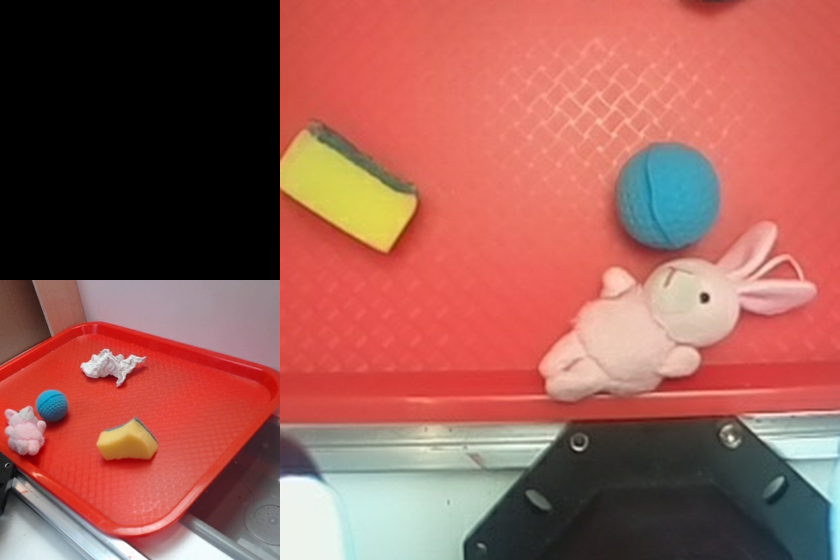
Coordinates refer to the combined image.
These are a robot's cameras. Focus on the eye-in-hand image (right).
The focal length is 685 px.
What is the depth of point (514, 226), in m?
0.284
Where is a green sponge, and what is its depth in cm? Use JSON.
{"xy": [343, 189], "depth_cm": 25.6}
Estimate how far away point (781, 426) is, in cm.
28.1
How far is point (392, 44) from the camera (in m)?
0.289
